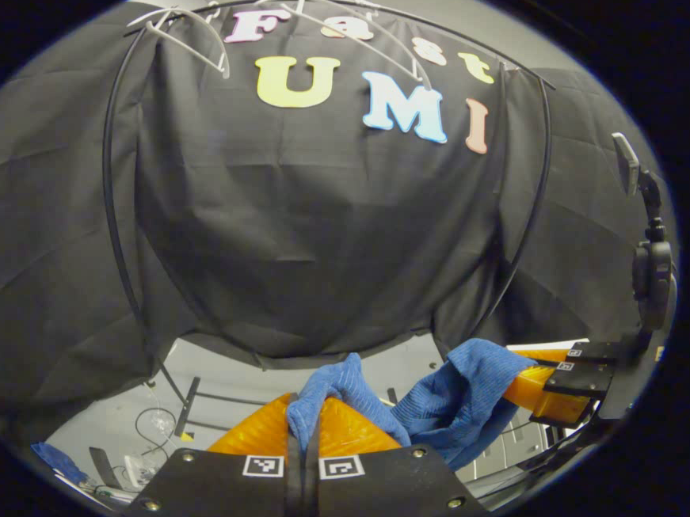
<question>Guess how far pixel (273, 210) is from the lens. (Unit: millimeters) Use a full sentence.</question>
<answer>The camera is separated from pixel (273, 210) by 760 millimeters.</answer>
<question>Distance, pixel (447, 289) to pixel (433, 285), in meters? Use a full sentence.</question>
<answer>The segment joining pixel (447, 289) and pixel (433, 285) has a length of 0.063 meters.</answer>
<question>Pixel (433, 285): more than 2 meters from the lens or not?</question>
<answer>No</answer>
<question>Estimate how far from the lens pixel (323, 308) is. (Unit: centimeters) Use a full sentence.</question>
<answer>The camera is separated from pixel (323, 308) by 94.8 centimeters.</answer>
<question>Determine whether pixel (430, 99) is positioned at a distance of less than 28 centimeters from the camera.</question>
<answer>No</answer>
